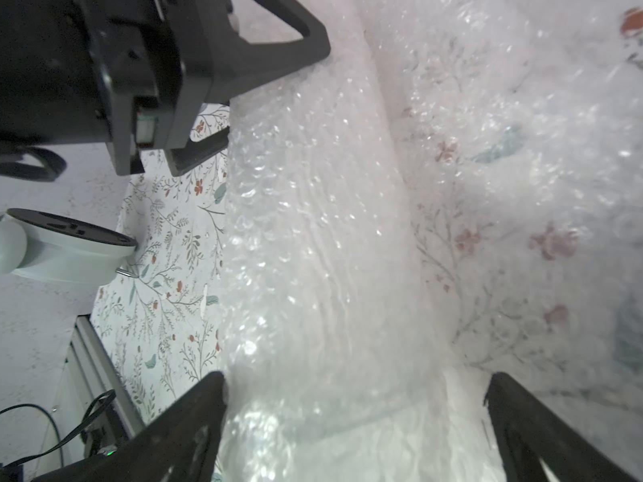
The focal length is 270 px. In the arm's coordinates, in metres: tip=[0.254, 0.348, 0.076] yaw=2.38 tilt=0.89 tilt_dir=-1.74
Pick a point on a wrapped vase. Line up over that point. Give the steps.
Wrapped vase: pixel (310, 250)
Going straight down, the gripper lands at: (424, 362)
Gap right in the picture ≈ -0.018 m
Gap up in the picture ≈ 0.046 m
Picture right, in the arm's axes = (cos(yaw), sin(yaw)) = (cos(2.38), sin(2.38)) = (-0.724, 0.690)
Picture up, in the arm's axes = (-sin(yaw), cos(yaw)) = (-0.690, -0.724)
Move = gap right × picture right + gap up × picture up = -0.018 × (-0.724, 0.690) + 0.046 × (-0.690, -0.724) = (-0.019, -0.046) m
Target = tip + move = (0.254, 0.348) + (-0.019, -0.046) = (0.235, 0.302) m
Length of the move = √((-0.019)² + (-0.046)²) = 0.050 m
Lined up before the move (within 0.02 m)? 0.050 ≥ 0.02, so no
